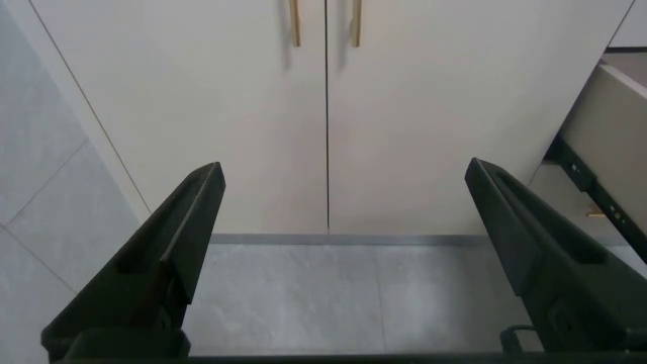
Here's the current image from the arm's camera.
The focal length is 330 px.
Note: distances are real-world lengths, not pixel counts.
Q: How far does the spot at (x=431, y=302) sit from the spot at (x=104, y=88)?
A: 78.7 centimeters.
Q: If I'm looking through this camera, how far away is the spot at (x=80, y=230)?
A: 59.2 centimeters.
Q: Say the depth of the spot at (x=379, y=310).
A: 75.8 centimeters.
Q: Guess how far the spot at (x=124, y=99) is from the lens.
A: 55.1 centimeters.
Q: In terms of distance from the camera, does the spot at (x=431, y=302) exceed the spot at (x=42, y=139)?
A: Yes.
